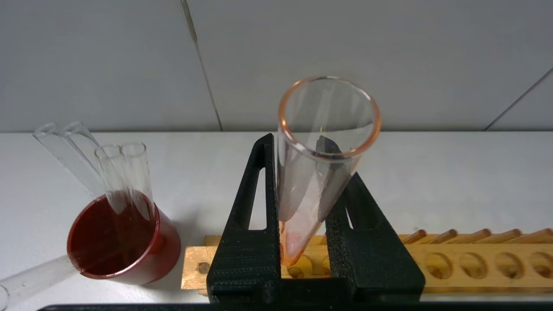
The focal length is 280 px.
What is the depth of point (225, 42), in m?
0.291
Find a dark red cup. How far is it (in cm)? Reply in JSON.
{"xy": [98, 233], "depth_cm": 27.7}
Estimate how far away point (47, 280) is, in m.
0.313
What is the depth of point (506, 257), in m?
0.241
